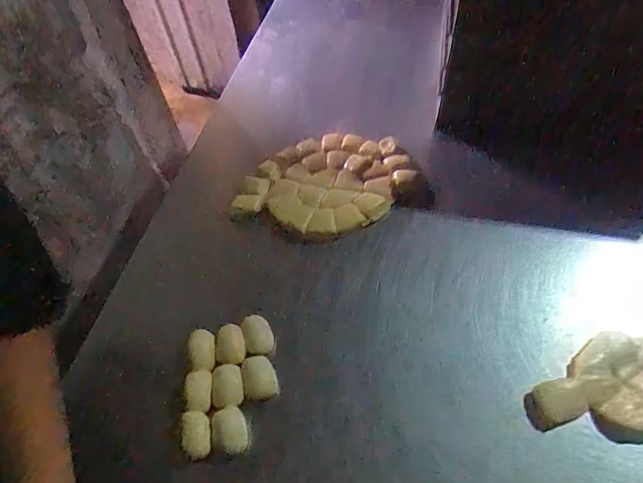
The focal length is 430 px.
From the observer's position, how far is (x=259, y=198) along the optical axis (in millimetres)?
609

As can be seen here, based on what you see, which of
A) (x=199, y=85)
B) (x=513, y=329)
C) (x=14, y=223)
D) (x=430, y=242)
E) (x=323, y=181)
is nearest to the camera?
(x=14, y=223)

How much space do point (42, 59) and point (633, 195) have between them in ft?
3.444

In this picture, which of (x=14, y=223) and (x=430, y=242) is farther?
(x=430, y=242)

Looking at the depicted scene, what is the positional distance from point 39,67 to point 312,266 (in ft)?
2.203

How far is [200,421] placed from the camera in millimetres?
445

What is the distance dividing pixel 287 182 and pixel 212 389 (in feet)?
0.975

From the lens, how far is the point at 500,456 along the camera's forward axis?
0.424 meters

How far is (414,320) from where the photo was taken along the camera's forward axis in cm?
52.8

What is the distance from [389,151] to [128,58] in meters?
0.776

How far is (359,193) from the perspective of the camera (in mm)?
605

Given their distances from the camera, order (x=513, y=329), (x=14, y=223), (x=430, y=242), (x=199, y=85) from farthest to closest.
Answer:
(x=199, y=85)
(x=430, y=242)
(x=513, y=329)
(x=14, y=223)

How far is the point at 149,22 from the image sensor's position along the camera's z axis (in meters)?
2.113

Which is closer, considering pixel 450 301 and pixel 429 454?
pixel 429 454

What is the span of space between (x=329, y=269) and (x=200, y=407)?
22.9 centimetres

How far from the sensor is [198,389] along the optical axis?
0.465 m

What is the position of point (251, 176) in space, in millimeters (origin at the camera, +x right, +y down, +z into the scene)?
(-104, -96, 638)

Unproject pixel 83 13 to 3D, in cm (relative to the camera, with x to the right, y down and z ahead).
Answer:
(-51.0, -48.8, 92.4)

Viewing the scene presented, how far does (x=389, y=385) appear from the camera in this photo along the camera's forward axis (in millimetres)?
486

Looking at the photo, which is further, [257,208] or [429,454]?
[257,208]

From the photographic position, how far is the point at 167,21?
2.068 metres

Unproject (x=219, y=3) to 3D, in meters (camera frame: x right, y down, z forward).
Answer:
(-0.436, -1.023, 1.852)

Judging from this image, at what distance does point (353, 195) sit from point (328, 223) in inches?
2.08
